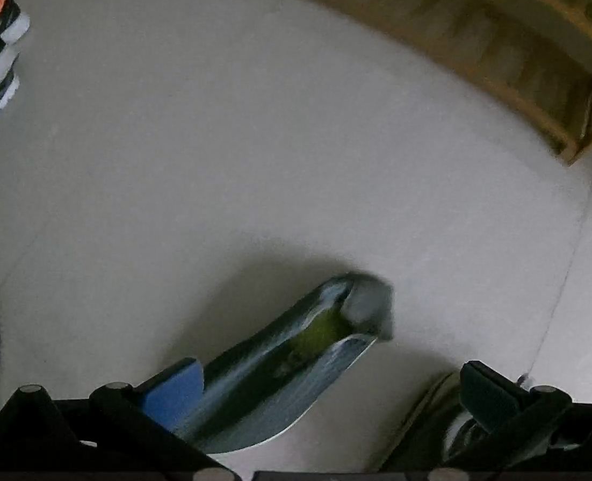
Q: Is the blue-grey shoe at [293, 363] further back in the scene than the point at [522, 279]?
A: No.
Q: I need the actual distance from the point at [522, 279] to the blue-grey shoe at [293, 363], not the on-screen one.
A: 12.5 inches.
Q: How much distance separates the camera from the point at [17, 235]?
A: 17.5 inches.
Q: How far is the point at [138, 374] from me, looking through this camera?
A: 15.6 inches.
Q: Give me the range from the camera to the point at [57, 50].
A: 22.2 inches.
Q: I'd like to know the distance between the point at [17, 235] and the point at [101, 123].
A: 7.6 inches.
